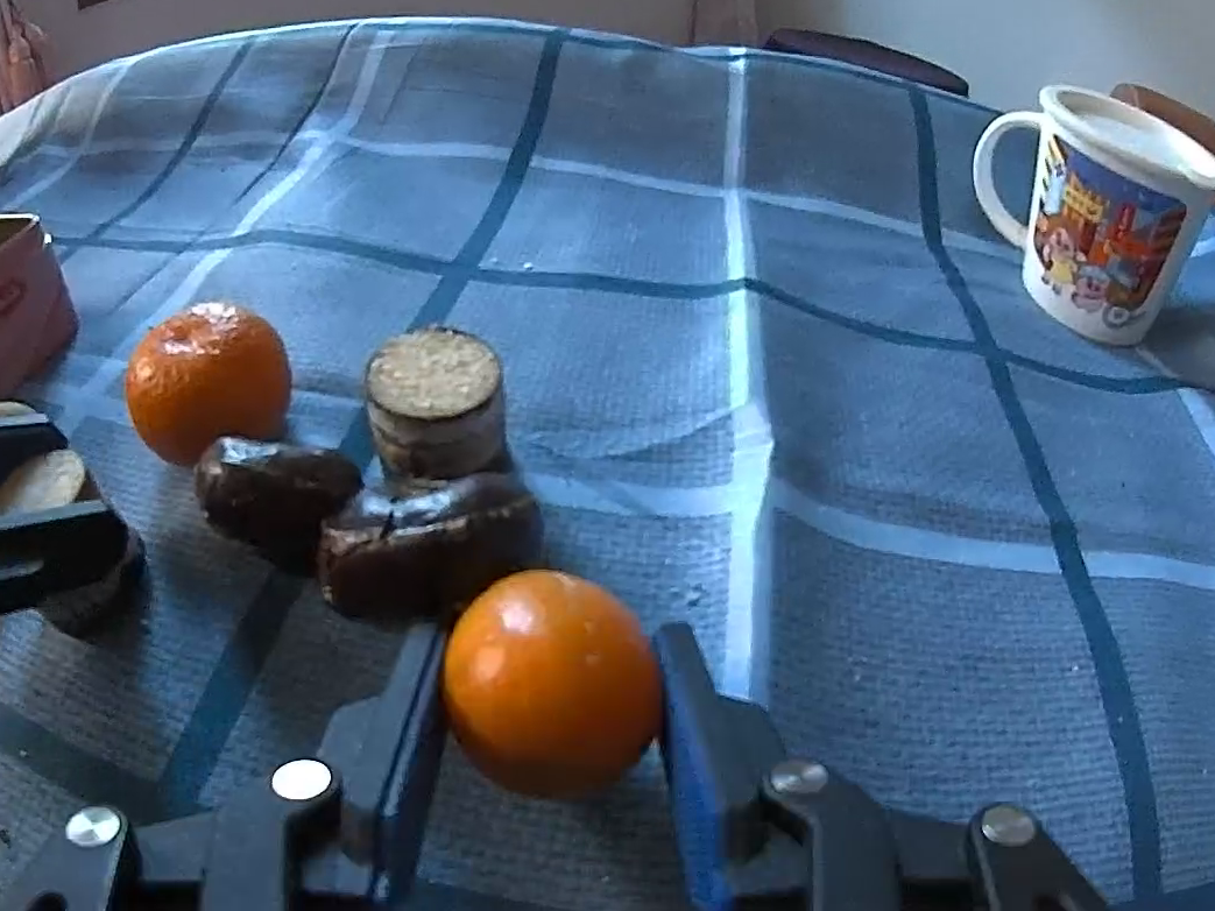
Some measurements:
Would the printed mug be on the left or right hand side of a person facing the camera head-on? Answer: left
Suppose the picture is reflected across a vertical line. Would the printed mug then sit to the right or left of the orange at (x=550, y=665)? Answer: left
